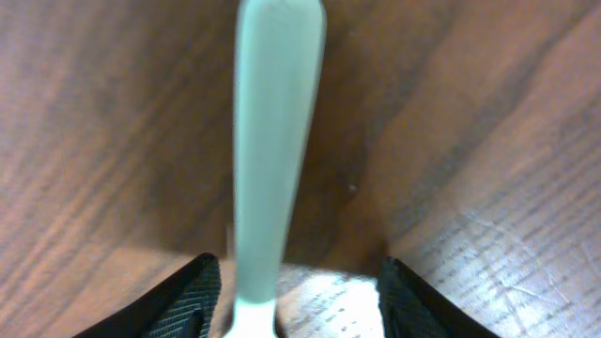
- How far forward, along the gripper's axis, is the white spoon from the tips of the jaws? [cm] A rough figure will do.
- 2 centimeters
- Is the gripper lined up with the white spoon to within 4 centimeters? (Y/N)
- N
